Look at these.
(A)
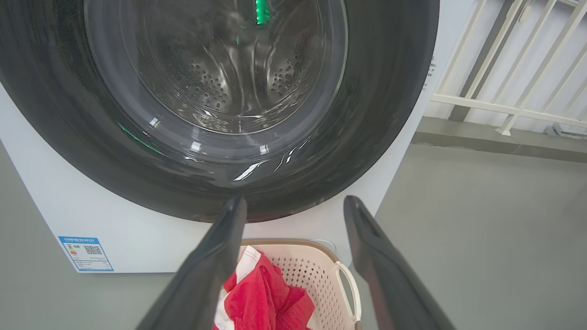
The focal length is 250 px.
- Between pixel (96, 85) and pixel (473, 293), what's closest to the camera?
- pixel (96, 85)
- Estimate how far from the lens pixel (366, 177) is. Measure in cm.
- 43.6 centimetres
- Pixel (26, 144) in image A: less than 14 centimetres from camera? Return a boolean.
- false
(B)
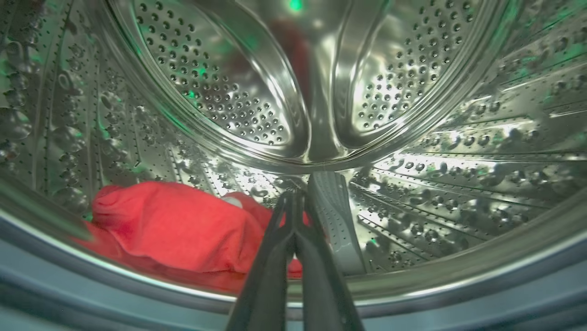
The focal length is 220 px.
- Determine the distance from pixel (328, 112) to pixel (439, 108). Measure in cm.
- 15.1 centimetres
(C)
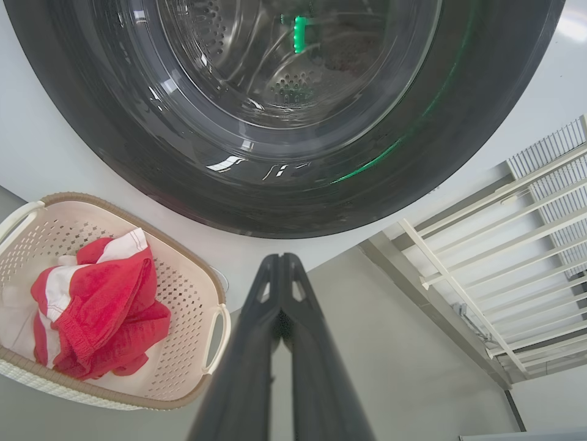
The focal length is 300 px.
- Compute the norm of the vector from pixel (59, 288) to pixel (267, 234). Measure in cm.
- 28.6 centimetres
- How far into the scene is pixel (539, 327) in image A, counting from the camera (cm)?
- 61.1 centimetres
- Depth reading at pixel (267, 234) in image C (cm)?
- 41.9 centimetres
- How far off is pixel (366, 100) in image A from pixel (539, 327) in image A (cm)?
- 82.0 centimetres
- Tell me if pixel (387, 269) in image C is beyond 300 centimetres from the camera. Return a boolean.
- false
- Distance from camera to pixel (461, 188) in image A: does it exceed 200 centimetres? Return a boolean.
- false
